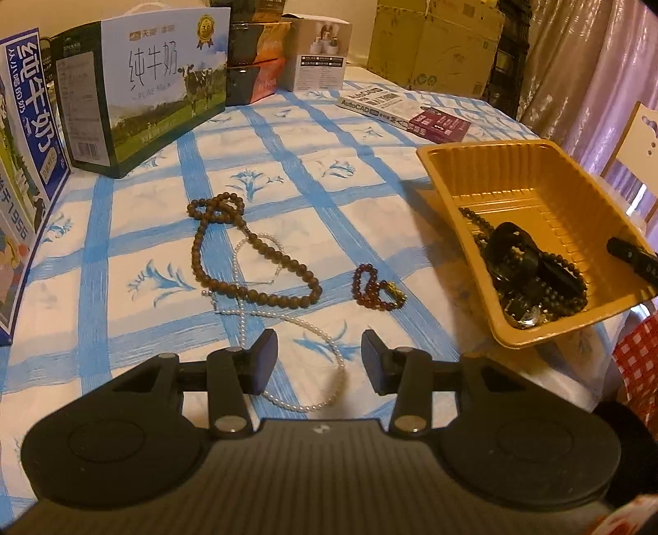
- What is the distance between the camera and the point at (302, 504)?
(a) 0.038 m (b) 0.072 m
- a
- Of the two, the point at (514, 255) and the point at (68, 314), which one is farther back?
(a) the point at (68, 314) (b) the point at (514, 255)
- b
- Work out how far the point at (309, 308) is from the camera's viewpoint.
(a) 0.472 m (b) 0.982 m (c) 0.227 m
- c
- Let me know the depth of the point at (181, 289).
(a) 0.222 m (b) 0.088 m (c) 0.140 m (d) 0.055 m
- a
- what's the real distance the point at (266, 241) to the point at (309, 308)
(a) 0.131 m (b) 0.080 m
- b
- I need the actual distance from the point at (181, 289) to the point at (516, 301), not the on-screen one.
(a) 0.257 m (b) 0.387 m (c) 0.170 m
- a
